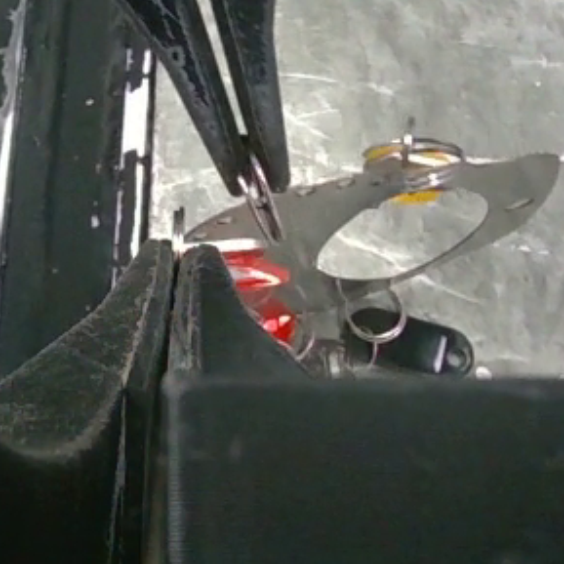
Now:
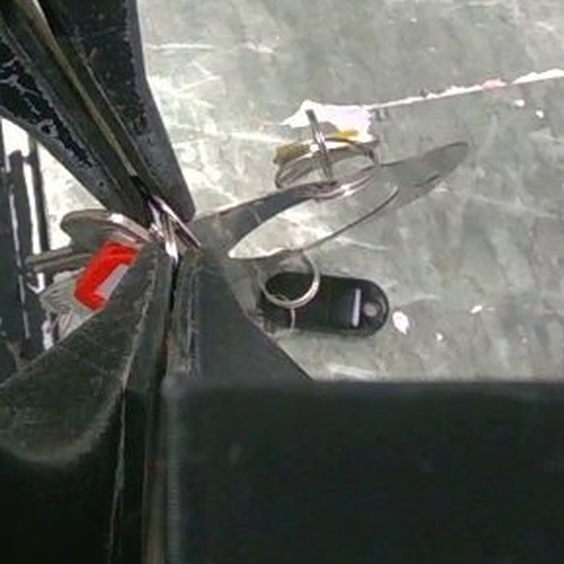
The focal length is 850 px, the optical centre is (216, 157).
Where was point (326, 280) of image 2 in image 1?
[413, 322]
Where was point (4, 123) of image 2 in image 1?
[126, 123]
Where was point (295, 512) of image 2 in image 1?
on the gripper
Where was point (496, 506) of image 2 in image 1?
on the gripper
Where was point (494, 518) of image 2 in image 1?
on the gripper
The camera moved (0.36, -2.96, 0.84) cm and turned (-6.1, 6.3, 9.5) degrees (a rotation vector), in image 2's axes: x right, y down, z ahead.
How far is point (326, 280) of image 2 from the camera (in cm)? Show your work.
In image 1: (413, 322)
Lens distortion: small
Without the rotation = (413, 322) rotated by (6.1, -6.3, -9.5) degrees = (331, 202)
Parallax in y = 202 - 280 = -78 px
Pixels from centre = 202 - 157 = 45 px
Depth = (focal length * move down - pixels from centre * move ahead) / parallax = (850 * (-2.96) - 45 * 0.84) / (-78) = (-2516 - 37.8) / (-78) = -2553.8 / (-78) = 32.7 cm
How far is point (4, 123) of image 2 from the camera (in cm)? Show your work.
In image 1: (126, 123)
Lens distortion: small
Without the rotation = (126, 123) rotated by (6.1, -6.3, -9.5) degrees = (17, 54)
Parallax in y = 54 - 123 = -69 px
Pixels from centre = 54 - 157 = -103 px
Depth = (focal length * move down - pixels from centre * move ahead) / parallax = (850 * (-2.96) - (-103) * 0.84) / (-69) = (-2516 - (-86.52)) / (-69) = -2429.48 / (-69) = 35.2 cm
